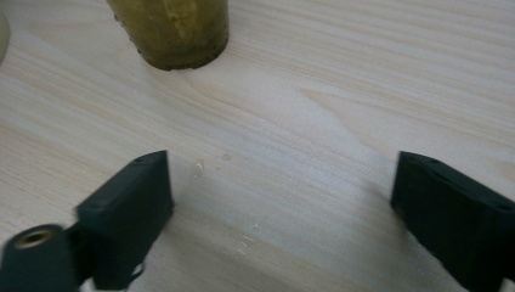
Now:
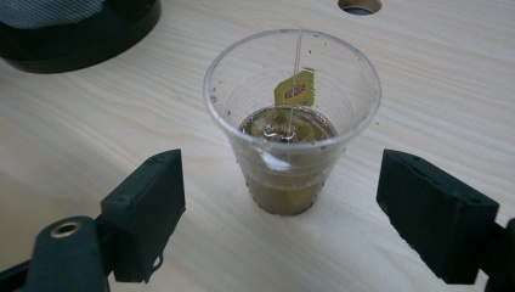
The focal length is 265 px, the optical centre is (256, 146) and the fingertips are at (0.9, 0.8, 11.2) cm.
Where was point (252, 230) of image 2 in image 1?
[139, 90]
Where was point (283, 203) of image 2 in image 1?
[170, 37]
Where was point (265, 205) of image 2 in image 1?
[154, 57]
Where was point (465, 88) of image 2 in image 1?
out of view
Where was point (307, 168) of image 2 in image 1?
out of view
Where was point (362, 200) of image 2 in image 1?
[282, 46]
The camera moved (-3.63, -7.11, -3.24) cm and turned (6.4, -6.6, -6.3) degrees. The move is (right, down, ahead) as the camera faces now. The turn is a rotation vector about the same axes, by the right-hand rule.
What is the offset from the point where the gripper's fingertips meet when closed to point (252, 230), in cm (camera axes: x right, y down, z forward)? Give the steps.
In image 1: (139, 90)
Lens distortion: small
Corrected for the turn = (139, 90) rotated by (-6.4, 6.6, 6.3) degrees = (180, 112)
Disparity in y = 112 - 230 = -118 px
Pixels from centre = 112 - 146 = -34 px
Depth = (focal length × move down - pixels from centre × move ahead) / disparity = (265 × (-7.11) - (-34) × (-3.24)) / (-118) = (-1884.15 - 110.16) / (-118) = -1994.31 / (-118) = 16.9 cm
Right of the camera = (x - centre x) × depth / focal length = (252 - 256) × 16.9 / 265 = -0.3 cm
Down from the camera = (y - centre y) × depth / focal length = (230 - 146) × 16.9 / 265 = 5.4 cm
From the fingertips = (right, down, depth) - fingertips = (-0.3, 5.4, 16.9) - (0.9, 0.8, 11.2) = (-1.2, 4.6, 5.7) cm
Between the fingers? no
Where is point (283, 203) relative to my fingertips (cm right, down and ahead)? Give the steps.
In image 1: (170, 37)
Lens distortion: small
Corrected for the turn = (170, 37) rotated by (-6.4, 6.6, 6.3) degrees = (215, 66)
Disparity in y = 66 - 203 = -137 px
Pixels from centre = 66 - 146 = -80 px
Depth = (focal length × move down - pixels from centre × move ahead) / disparity = (265 × (-7.11) - (-80) × (-3.24)) / (-137) = (-1884.15 - 259.2) / (-137) = -2143.35 / (-137) = 15.6 cm
Right of the camera = (x - centre x) × depth / focal length = (283 - 256) × 15.6 / 265 = 1.6 cm
Down from the camera = (y - centre y) × depth / focal length = (203 - 146) × 15.6 / 265 = 3.4 cm
From the fingertips = (right, down, depth) - fingertips = (1.6, 3.4, 15.6) - (0.9, 0.8, 11.2) = (0.7, 2.6, 4.4) cm
Between the fingers? no
